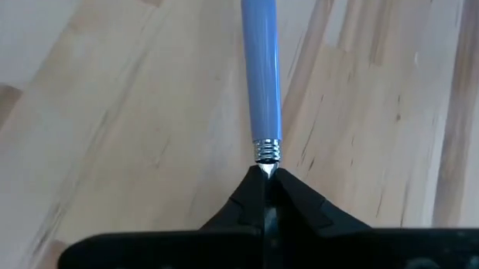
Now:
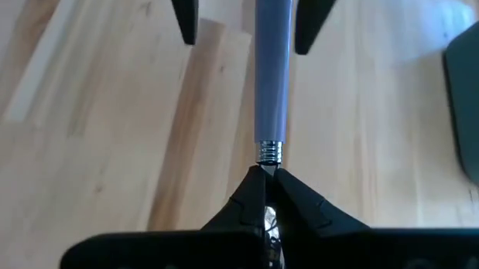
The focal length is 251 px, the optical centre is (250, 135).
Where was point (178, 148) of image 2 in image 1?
[461, 90]
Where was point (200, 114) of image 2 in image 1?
out of view
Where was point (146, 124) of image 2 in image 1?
[432, 63]
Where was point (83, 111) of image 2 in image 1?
[379, 42]
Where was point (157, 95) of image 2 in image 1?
[438, 35]
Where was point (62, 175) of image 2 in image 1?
[369, 97]
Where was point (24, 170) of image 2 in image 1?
[341, 87]
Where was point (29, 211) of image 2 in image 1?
[349, 124]
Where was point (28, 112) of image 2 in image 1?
[339, 37]
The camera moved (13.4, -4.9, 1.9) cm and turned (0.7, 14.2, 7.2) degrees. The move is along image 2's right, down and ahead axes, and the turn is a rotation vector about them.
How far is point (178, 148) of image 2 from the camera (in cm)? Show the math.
In image 1: (461, 90)
Lens distortion: small
Corrected for the turn = (461, 90) rotated by (-0.7, -14.2, -7.2) degrees = (366, 81)
Shift in x = 366 - 178 = 188 px
Pixels from centre = 366 - 250 = 116 px
Depth = (focal length × move right - pixels from centre × move ahead) / shift = (251 × 13.4 - 116 × 1.9) / 188 = (3363.4 - 220.4) / 188 = 3143 / 188 = 16.7 cm
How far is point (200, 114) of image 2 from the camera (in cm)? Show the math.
In image 1: out of view, so can't triangulate
Estimated depth ≈ 17.6 cm
